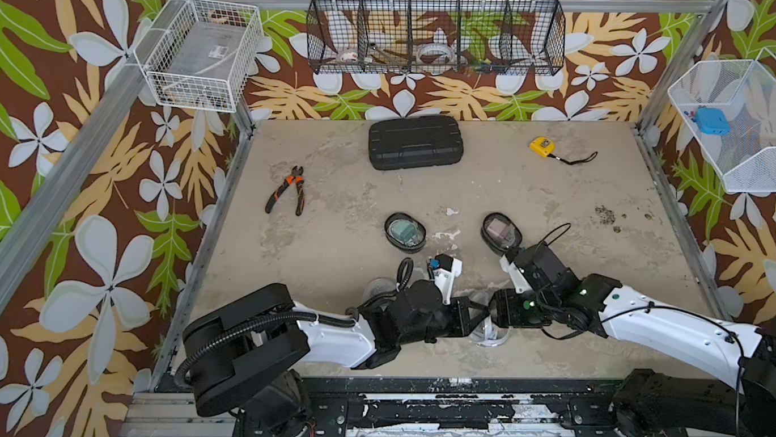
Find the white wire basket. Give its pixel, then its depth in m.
(201, 53), 0.873 m
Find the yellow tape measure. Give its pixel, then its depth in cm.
(544, 146), 115.9 cm
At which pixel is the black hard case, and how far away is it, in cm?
(418, 141), 112.0 cm
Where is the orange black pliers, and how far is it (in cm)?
(297, 177), 109.4 cm
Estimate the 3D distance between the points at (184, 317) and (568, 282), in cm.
82.5
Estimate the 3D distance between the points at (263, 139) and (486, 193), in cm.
65.9
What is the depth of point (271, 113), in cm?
124.3
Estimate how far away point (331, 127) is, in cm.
124.8
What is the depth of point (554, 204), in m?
1.068
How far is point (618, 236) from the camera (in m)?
1.008
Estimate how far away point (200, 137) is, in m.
1.036
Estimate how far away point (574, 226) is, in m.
1.020
